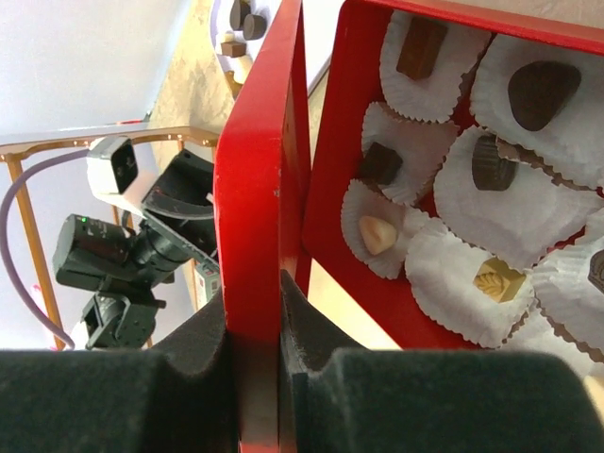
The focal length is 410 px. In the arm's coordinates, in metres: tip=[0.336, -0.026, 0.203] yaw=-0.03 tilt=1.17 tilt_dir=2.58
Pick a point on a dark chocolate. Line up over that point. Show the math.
Dark chocolate: at (544, 84)
Where the gripper would land: (548, 203)
Gap right in the image ≈ -0.015 m
Gap up in the image ≈ 0.060 m
Image right, in the arm's axes = (cos(yaw), sin(yaw)) = (cos(-0.03), sin(-0.03)) = (1.000, -0.030)
Image up, in the arm's axes = (-sin(yaw), cos(yaw)) = (0.030, 1.000)
Move = gap right · image right + gap up · image up = -0.015 · (1.000, -0.030) + 0.060 · (0.030, 1.000) = (-0.013, 0.060) m
Goal = tip + move = (0.336, -0.026) + (-0.013, 0.060) = (0.323, 0.034) m
Length of the move = √((-0.013)² + 0.060²) = 0.061 m
Lined up already (within 0.02 m)? 0.061 ≥ 0.02, so no
